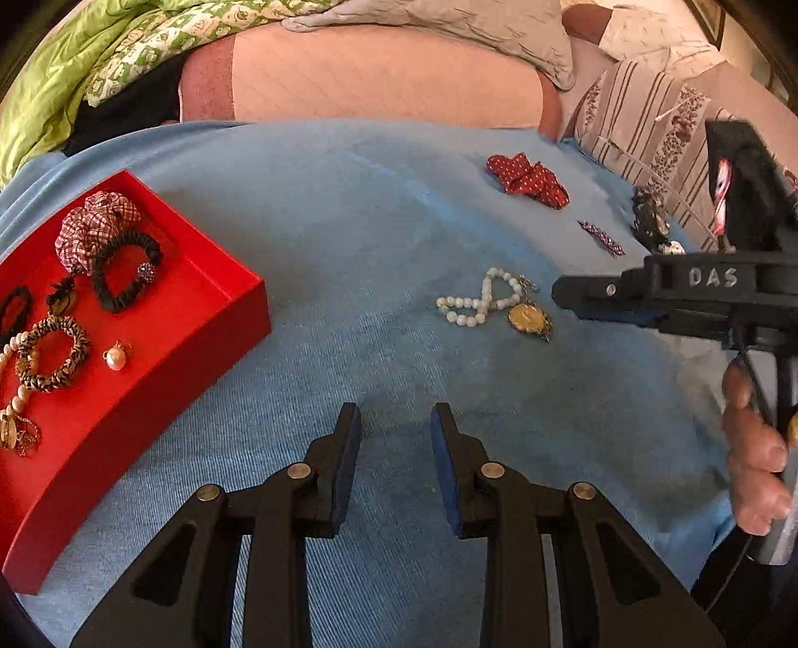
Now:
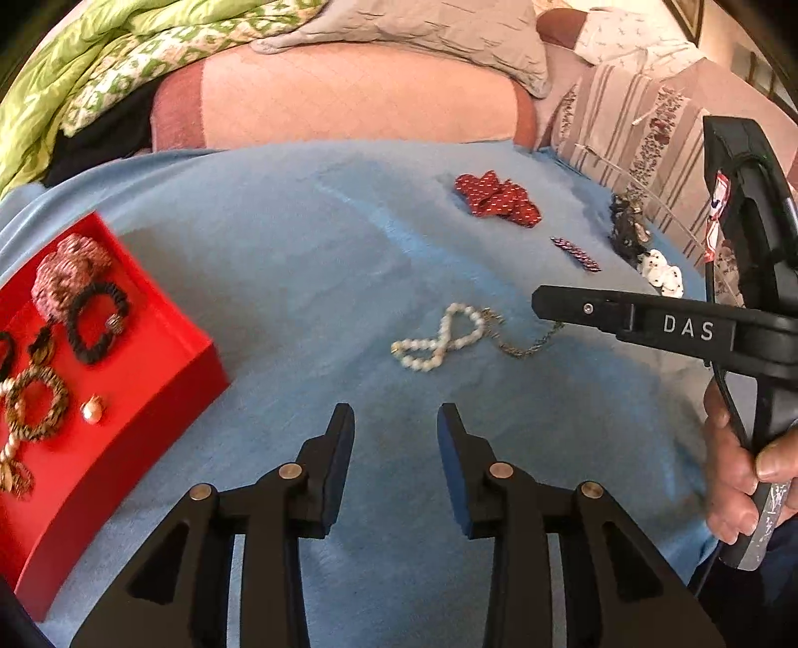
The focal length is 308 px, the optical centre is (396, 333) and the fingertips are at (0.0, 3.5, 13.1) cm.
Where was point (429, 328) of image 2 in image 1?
[471, 288]
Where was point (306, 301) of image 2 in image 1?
[348, 257]
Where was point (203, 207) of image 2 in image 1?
[237, 171]
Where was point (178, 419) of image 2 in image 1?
[215, 362]
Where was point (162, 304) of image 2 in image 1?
[201, 250]
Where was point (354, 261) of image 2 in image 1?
[392, 225]
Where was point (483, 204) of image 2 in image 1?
[515, 183]
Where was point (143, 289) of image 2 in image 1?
[176, 241]
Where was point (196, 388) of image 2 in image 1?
[238, 330]
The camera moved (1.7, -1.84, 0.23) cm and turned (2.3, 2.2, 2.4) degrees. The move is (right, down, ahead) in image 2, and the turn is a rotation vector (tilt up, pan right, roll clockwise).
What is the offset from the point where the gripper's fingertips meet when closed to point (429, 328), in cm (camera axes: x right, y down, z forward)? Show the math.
Match in image 1: (471, 288)
Lens distortion: small
Corrected for the turn = (471, 288) rotated by (-2.3, -2.2, -2.4) degrees = (457, 298)
Parallax in y = 298 - 328 = -30 px
Pixels from centre = 298 - 333 = -35 px
Depth = (focal length * move down - pixels from centre * move ahead) / parallax = (308 * (-1.84) - (-35) * 0.23) / (-30) = (-566.72 - (-8.05)) / (-30) = -558.67 / (-30) = 18.6 cm
Right of the camera = (x - centre x) * depth / focal length = (429 - 396) * 18.6 / 308 = 2.0 cm
Down from the camera = (y - centre y) * depth / focal length = (328 - 333) * 18.6 / 308 = -0.3 cm
Offset = (right, down, depth) - fingertips = (2.0, -0.3, 18.6) - (0.0, 3.5, 13.1) = (2.0, -3.8, 5.5) cm
Between the fingers? no
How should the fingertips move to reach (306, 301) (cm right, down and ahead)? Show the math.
Match in image 1: (348, 257)
Lens distortion: small
Corrected for the turn = (348, 257) rotated by (-2.3, -2.2, -2.4) degrees = (333, 272)
Parallax in y = 272 - 301 = -29 px
Pixels from centre = 272 - 333 = -61 px
Depth = (focal length * move down - pixels from centre * move ahead) / parallax = (308 * (-1.84) - (-61) * 0.23) / (-29) = (-566.72 - (-14.03)) / (-29) = -552.69 / (-29) = 19.1 cm
Right of the camera: about -5.8 cm
Down from the camera: about -2.1 cm
Offset = (right, down, depth) - fingertips = (-5.8, -2.1, 19.1) - (0.0, 3.5, 13.1) = (-5.8, -5.6, 6.0) cm
Between the fingers? no
